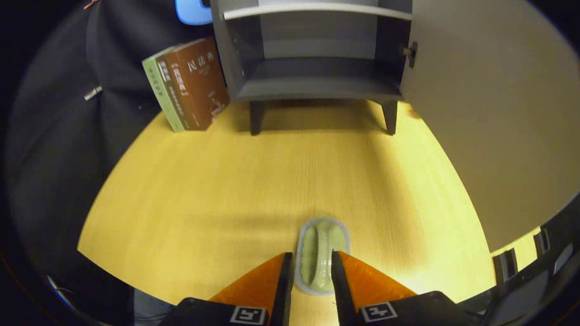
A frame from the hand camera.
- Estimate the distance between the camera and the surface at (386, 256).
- It's roughly 247 mm from the lens.
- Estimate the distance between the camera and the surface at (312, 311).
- It's roughly 202 mm from the lens.
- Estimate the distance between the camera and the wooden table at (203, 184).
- It's roughly 389 mm from the lens.
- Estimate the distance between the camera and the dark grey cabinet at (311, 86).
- It's roughly 395 mm from the lens.
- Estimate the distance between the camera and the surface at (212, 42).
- It's roughly 435 mm from the lens.
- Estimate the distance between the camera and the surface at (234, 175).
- It's roughly 400 mm from the lens.
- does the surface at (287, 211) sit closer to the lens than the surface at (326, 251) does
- Nope.
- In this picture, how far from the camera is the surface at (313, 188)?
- 356 mm, roughly.
